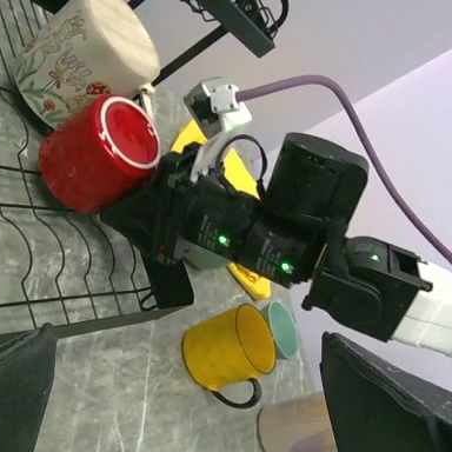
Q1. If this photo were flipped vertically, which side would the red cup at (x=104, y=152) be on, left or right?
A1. Left.

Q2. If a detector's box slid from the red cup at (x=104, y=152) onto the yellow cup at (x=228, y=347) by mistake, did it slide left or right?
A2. Right.

